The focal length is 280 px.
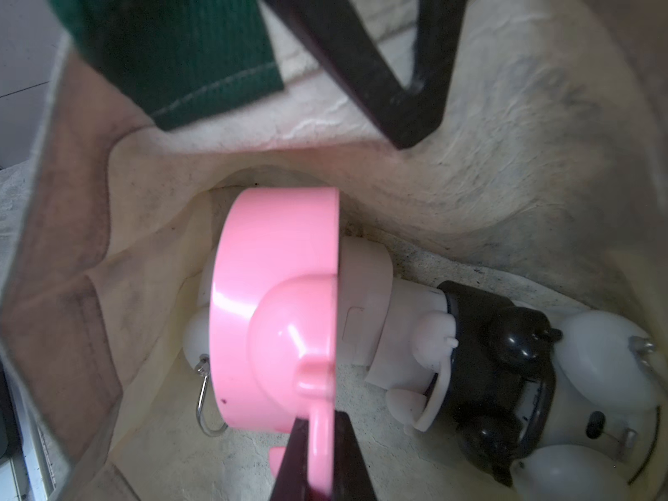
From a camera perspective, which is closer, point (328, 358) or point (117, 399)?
point (328, 358)

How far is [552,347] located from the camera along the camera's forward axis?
6.26 inches

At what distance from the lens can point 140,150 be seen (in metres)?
0.089

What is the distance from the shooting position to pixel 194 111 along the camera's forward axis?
0.077 m

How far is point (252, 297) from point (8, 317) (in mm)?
64

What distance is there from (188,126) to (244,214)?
3.2 cm

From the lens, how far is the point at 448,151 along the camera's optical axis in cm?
10.4

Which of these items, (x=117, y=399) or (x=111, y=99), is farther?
(x=117, y=399)

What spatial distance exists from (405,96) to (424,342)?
14.5cm

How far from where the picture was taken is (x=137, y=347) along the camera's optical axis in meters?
0.128

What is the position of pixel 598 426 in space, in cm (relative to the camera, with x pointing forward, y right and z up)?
(15.2, 14.2, -8.9)

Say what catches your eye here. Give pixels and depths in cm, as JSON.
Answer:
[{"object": "white twin-bell clock", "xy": [604, 360], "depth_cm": 14.5}, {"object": "black clock", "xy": [495, 360], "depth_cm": 16.5}]

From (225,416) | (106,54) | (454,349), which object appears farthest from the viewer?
(454,349)

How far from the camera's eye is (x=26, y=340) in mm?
76

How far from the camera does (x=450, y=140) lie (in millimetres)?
100

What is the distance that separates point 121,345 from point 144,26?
0.110 meters

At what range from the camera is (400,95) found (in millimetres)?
74

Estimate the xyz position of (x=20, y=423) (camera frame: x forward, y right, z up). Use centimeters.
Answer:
(23.4, -28.1, -14.4)
